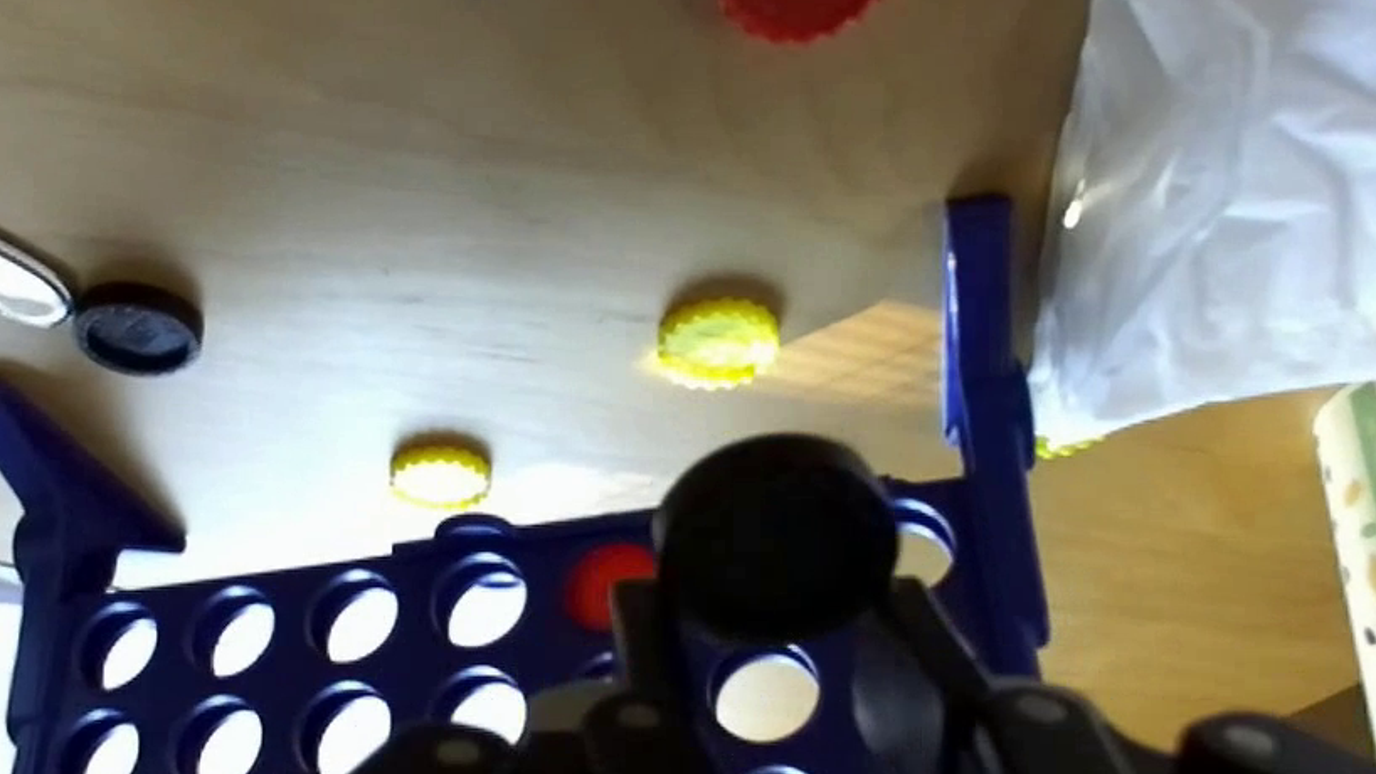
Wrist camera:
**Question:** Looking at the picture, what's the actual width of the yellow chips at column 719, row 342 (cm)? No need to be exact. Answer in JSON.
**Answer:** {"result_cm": 3}

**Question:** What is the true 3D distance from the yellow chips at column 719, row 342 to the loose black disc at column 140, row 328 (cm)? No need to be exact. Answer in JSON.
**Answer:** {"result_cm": 15}

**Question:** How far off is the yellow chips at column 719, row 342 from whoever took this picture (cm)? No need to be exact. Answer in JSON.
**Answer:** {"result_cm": 32}

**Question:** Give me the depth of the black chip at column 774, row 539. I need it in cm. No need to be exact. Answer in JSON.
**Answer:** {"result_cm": 17}

